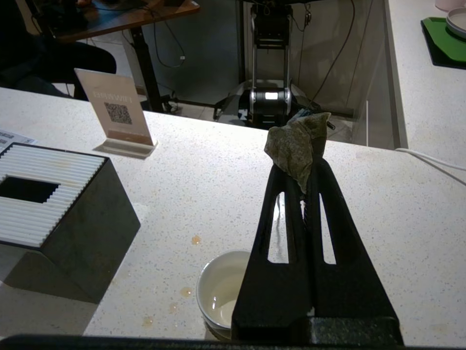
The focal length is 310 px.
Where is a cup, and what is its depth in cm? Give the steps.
Position in the image: (220, 280)
Edge pixels: (209, 327), (227, 251)
Apparent span = sqrt((227 - 209)**2 + (327 - 251)**2) = 78 px
True span ~ 8.3 cm
Depth = focal length * true span / apparent span = 310 * 8.3 / 78 = 33.0 cm
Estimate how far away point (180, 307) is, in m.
0.42
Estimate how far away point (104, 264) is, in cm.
41.7
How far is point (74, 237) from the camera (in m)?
0.35
